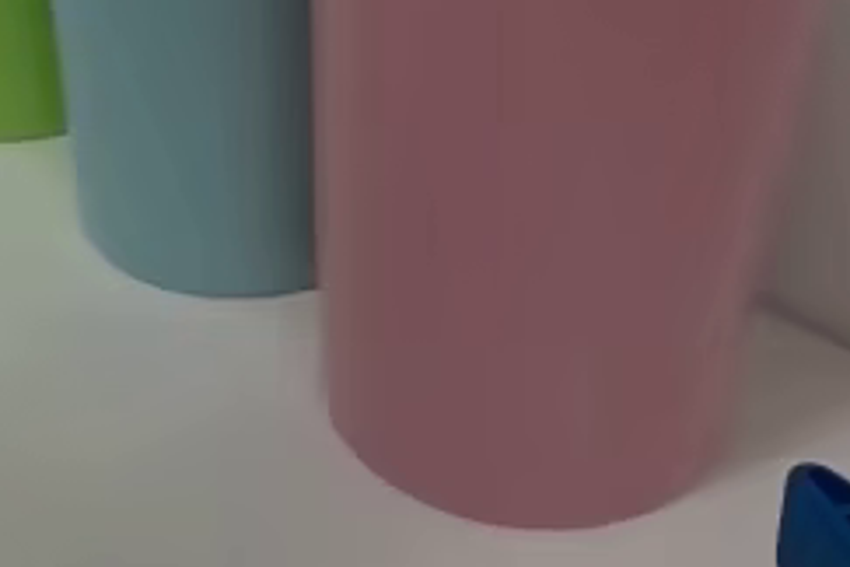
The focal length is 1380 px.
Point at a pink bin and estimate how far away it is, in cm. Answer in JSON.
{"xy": [561, 64], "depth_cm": 36.6}
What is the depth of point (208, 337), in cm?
54.6
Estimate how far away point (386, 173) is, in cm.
41.3
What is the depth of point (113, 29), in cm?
51.7
